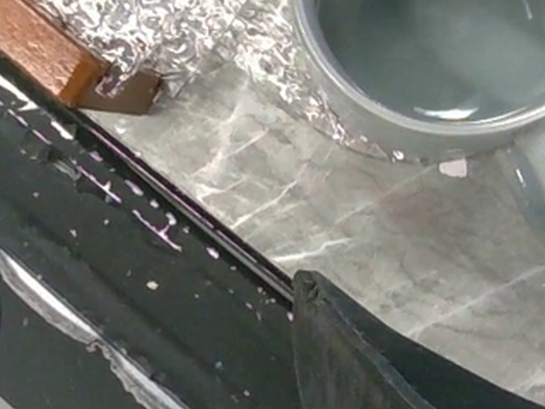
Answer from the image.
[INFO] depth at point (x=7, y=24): 23.0 centimeters
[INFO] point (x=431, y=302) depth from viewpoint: 29.4 centimeters
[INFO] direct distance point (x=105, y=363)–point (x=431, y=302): 13.6 centimeters
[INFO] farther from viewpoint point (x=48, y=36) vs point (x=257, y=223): point (x=257, y=223)
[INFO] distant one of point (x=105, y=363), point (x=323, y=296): point (x=105, y=363)
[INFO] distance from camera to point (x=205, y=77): 30.1 centimeters
